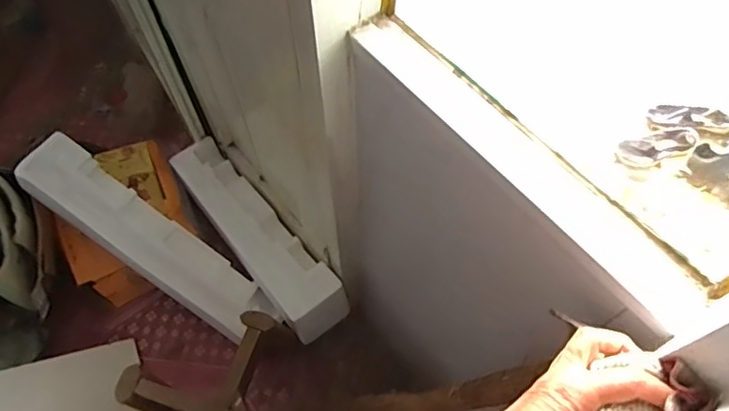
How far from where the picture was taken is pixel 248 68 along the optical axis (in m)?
1.144

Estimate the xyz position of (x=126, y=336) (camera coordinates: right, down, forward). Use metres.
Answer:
(-0.580, 0.318, 1.330)

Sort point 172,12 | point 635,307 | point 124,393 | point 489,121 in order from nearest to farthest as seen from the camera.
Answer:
1. point 635,307
2. point 489,121
3. point 124,393
4. point 172,12

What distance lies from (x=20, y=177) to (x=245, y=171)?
18.69 inches

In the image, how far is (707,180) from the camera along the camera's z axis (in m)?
1.501

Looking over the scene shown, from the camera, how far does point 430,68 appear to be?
54.7cm

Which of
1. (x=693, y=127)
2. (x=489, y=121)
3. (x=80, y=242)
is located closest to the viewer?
(x=489, y=121)

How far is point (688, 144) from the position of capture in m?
1.555

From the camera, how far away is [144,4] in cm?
103.6

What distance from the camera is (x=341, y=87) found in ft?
2.094

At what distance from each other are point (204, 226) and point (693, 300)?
1.165 meters

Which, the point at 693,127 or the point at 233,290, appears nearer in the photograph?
the point at 233,290

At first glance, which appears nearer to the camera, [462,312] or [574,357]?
[574,357]

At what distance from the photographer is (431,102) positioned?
0.524 metres

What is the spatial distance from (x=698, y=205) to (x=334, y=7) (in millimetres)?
1394

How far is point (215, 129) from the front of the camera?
1.369 meters

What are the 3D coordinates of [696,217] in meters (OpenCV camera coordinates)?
(0.930, 0.033, 1.531)

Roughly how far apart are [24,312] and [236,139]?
615 millimetres

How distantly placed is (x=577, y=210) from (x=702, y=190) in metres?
1.279

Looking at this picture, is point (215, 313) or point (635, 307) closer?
point (635, 307)

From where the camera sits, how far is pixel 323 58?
58.1cm

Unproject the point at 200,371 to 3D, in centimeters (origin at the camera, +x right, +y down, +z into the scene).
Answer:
(-36.7, 37.1, 122.6)

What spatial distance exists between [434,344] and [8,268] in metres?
0.918
